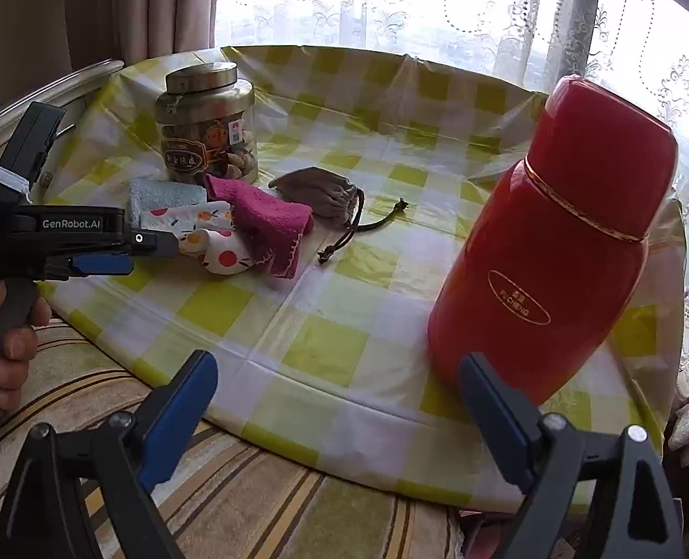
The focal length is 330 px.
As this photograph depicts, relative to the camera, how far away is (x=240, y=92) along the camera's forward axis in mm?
335

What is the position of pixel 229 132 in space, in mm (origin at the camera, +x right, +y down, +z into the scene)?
(-138, -176, 348)

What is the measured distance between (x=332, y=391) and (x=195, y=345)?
12.1 centimetres

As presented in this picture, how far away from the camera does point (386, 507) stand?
0.174 metres

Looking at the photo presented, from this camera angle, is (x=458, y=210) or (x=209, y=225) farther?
(x=458, y=210)

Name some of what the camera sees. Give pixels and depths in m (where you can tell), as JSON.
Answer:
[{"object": "striped cushion", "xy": [281, 541]}, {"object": "tall red flask", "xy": [558, 265], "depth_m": 0.142}]

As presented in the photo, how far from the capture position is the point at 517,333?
0.168 m

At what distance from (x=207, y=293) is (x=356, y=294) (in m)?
0.142

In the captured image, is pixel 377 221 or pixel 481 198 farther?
pixel 481 198

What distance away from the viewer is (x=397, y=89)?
526 mm

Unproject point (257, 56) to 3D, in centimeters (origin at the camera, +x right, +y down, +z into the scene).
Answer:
(-18.6, -47.6, 56.4)

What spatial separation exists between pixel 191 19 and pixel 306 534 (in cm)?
76.9

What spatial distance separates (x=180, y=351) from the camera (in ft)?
0.806

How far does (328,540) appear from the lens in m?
0.136

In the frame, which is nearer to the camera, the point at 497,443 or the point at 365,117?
the point at 497,443

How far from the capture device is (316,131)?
547 millimetres

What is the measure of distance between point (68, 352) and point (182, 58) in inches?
22.91

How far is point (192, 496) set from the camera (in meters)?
0.137
